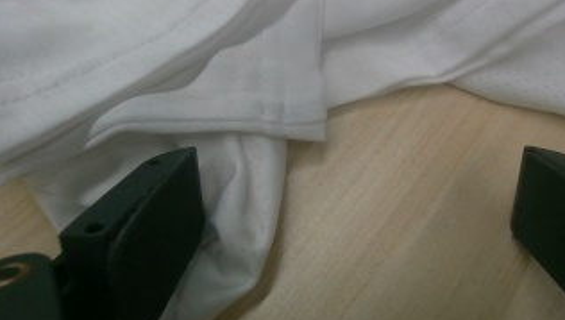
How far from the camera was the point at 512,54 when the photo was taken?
0.116 metres

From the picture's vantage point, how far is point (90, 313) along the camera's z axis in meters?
0.064

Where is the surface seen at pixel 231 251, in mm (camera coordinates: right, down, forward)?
(-11, 20, 87)

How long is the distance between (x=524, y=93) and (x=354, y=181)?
0.203ft

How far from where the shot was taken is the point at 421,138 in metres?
0.115

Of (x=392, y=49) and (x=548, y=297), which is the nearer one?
(x=548, y=297)

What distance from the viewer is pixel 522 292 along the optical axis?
0.303 feet

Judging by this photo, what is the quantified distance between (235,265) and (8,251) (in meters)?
0.055

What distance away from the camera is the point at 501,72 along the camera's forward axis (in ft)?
0.384

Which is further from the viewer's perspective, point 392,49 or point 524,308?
point 392,49

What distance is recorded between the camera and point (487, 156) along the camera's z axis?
111mm

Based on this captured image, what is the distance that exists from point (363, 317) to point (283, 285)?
0.021 meters

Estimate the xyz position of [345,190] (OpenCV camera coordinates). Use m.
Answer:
(0.018, 0.008, 0.109)

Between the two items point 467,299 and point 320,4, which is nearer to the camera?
point 467,299

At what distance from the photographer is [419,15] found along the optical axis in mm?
123

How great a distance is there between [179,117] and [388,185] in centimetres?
6.0

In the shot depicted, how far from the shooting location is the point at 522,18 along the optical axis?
11.0cm
